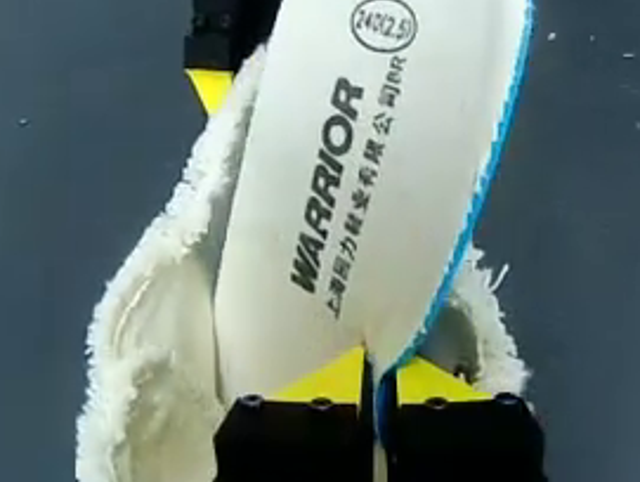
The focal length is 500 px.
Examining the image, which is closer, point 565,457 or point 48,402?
point 565,457

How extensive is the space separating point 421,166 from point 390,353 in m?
0.04

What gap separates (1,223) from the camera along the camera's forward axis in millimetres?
223

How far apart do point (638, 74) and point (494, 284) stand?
4.67 inches

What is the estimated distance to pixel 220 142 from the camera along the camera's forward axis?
0.14 meters

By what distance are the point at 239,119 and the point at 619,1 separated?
7.41 inches

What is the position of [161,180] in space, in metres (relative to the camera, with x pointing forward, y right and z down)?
(0.211, -0.070, -0.025)

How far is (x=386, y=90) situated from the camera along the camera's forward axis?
0.09 m

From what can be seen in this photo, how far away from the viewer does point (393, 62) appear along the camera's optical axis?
88 millimetres

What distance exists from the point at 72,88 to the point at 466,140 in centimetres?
21.5

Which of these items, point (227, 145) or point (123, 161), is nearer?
point (227, 145)

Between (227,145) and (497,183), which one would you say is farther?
(497,183)

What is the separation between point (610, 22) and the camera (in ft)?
0.61

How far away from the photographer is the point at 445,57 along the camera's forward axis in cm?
8.3

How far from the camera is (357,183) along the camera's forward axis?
0.316ft

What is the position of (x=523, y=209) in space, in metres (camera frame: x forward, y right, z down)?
(0.187, 0.081, -0.012)

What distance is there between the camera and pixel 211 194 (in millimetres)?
133
